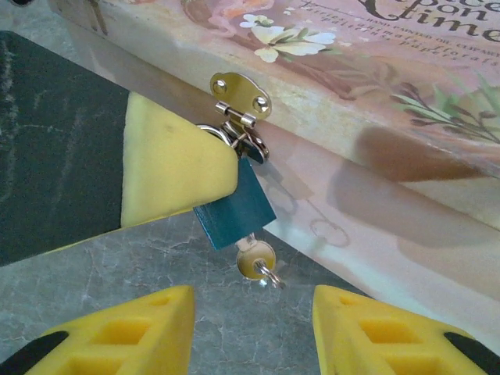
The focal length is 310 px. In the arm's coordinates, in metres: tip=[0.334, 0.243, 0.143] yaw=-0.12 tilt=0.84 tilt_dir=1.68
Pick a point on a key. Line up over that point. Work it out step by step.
Key: pixel (256, 258)
Where the gripper would land: (299, 298)
Error right in the picture ≈ -0.004 m
Error up in the picture ≈ 0.014 m
Picture right, in the arm's axes = (cos(yaw), sin(yaw)) = (cos(-0.12), sin(-0.12)) = (0.993, -0.120)
Picture up, in the arm's axes = (-sin(yaw), cos(yaw)) = (0.120, 0.993)
Move = error right × picture right + error up × picture up = -0.004 × (0.993, -0.120) + 0.014 × (0.120, 0.993) = (-0.002, 0.014) m
Target = tip + move = (0.334, 0.243) + (-0.002, 0.014) = (0.332, 0.257) m
Distance to move = √((-0.002)² + 0.014²) = 0.014 m
Lined up before the move (within 0.02 m)? 0.014 < 0.02, so yes
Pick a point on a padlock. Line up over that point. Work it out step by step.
Padlock: pixel (233, 209)
Where the gripper would land: (299, 298)
Error right in the picture ≈ -0.006 m
Error up in the picture ≈ 0.028 m
Picture right, in the arm's axes = (cos(yaw), sin(yaw)) = (cos(-0.12), sin(-0.12)) = (0.993, -0.120)
Picture up, in the arm's axes = (-sin(yaw), cos(yaw)) = (0.120, 0.993)
Move = error right × picture right + error up × picture up = -0.006 × (0.993, -0.120) + 0.028 × (0.120, 0.993) = (-0.003, 0.029) m
Target = tip + move = (0.334, 0.243) + (-0.003, 0.029) = (0.331, 0.272) m
Distance to move = √((-0.003)² + 0.029²) = 0.029 m
Lined up before the move (within 0.02 m)? 0.029 ≥ 0.02, so no
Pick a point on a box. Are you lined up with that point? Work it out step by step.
Box: pixel (374, 47)
Where the gripper would land: (299, 298)
Error right in the picture ≈ 0.043 m
Error up in the picture ≈ 0.074 m
Picture right, in the arm's axes = (cos(yaw), sin(yaw)) = (cos(-0.12), sin(-0.12)) = (0.993, -0.120)
Picture up, in the arm's axes = (-sin(yaw), cos(yaw)) = (0.120, 0.993)
Move = error right × picture right + error up × picture up = 0.043 × (0.993, -0.120) + 0.074 × (0.120, 0.993) = (0.052, 0.068) m
Target = tip + move = (0.334, 0.243) + (0.052, 0.068) = (0.386, 0.311) m
Distance to move = √(0.052² + 0.068²) = 0.086 m
Lined up (within 0.02 m)? 0.086 ≥ 0.02, so no
